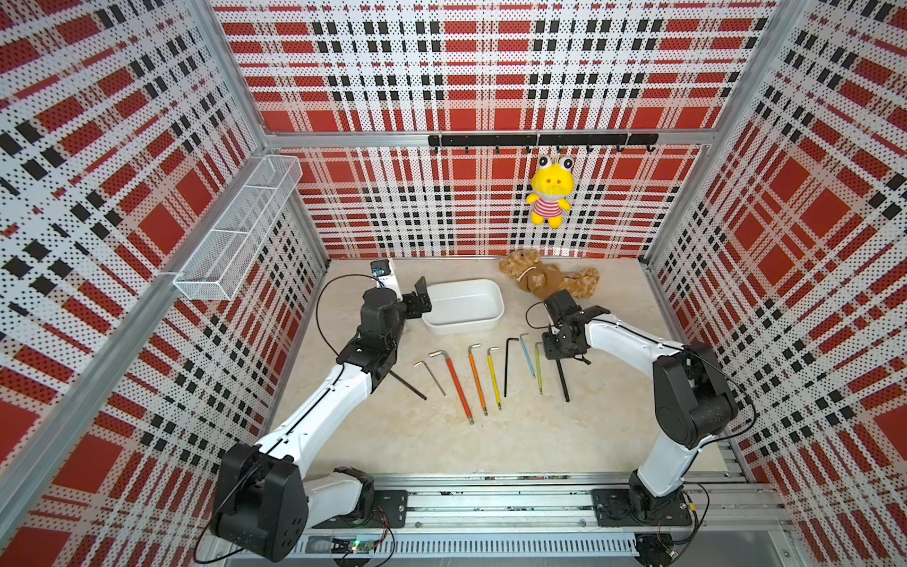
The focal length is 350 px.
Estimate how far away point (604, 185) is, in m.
1.065
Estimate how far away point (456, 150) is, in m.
0.966
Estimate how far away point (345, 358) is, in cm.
58.5
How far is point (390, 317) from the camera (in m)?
0.613
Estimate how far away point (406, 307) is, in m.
0.726
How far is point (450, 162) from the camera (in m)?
1.000
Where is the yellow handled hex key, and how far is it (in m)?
(493, 373), 0.959 m
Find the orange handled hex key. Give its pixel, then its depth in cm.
(477, 379), 94.4 cm
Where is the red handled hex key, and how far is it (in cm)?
(452, 371), 95.9 cm
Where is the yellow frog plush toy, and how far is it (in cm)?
(552, 181), 93.0 cm
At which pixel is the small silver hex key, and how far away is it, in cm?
(421, 362), 97.7 cm
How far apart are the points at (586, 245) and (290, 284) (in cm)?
100.7
